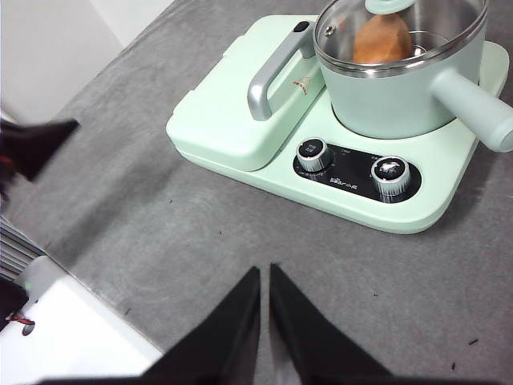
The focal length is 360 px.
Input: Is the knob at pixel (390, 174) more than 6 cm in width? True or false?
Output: false
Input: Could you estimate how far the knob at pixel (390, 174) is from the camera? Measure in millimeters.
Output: about 331 mm
